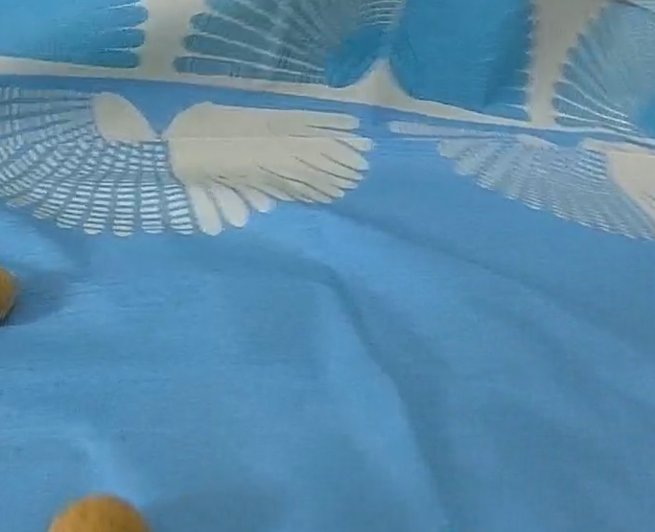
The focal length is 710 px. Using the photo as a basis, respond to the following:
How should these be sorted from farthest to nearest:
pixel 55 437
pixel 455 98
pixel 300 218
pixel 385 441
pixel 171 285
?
pixel 455 98
pixel 300 218
pixel 171 285
pixel 385 441
pixel 55 437

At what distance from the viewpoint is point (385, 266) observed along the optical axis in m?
0.33

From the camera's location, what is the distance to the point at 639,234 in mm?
417

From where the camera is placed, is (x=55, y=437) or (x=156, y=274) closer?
(x=55, y=437)

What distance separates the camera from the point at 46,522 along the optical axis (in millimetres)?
191

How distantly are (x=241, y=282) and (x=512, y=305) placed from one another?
4.85 inches

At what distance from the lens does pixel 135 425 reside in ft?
0.76

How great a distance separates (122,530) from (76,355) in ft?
0.31

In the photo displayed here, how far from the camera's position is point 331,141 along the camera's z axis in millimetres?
444

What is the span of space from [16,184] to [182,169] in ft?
0.30

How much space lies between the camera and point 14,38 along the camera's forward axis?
0.40m

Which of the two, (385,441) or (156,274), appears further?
(156,274)

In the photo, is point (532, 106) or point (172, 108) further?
point (532, 106)

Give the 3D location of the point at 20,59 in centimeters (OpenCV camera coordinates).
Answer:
(-17.9, -13.0, 39.5)

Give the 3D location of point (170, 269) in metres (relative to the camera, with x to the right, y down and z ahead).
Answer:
(-0.069, 0.001, 0.311)

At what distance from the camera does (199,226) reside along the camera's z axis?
0.35 meters

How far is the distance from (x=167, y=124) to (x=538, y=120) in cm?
28.7

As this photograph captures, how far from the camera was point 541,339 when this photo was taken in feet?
1.00

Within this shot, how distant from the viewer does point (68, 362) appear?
9.98 inches

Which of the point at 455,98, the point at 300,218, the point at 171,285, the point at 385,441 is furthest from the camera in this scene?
the point at 455,98

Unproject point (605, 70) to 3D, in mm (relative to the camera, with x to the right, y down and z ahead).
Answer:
(239, -169, 563)

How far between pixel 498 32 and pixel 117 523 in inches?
17.41

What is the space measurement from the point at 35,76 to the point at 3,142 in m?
0.05
